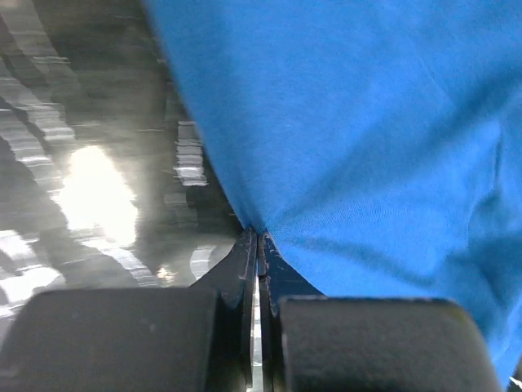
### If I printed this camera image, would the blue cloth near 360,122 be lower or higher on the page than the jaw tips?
Higher.

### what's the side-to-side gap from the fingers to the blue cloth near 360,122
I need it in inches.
1.8 in right.

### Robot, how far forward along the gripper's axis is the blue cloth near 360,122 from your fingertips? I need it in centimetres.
Around 3.4 cm.

